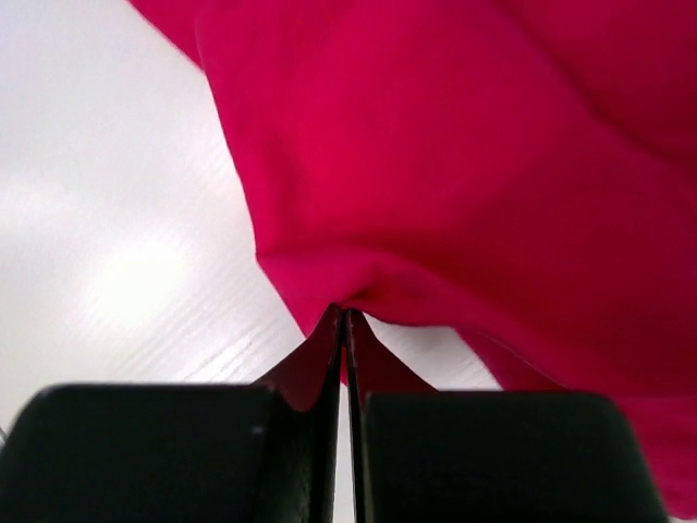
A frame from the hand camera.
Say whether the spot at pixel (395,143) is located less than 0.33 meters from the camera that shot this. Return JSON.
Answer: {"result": true}
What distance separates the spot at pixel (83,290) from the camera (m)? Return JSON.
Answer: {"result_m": 0.268}
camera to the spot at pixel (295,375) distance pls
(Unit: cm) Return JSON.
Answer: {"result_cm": 8.5}
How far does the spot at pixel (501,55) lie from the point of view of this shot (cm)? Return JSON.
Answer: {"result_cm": 14.5}
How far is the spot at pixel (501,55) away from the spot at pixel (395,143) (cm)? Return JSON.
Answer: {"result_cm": 4.7}
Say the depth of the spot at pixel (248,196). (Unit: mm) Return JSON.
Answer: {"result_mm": 197}
